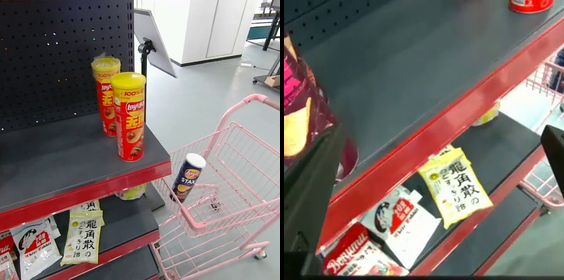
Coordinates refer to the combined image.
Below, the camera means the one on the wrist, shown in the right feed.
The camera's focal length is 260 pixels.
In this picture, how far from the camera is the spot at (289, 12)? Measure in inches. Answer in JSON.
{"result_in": 17}
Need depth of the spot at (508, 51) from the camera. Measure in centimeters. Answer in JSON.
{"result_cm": 34}
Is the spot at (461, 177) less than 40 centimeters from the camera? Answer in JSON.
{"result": false}
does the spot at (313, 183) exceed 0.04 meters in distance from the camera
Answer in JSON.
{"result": true}
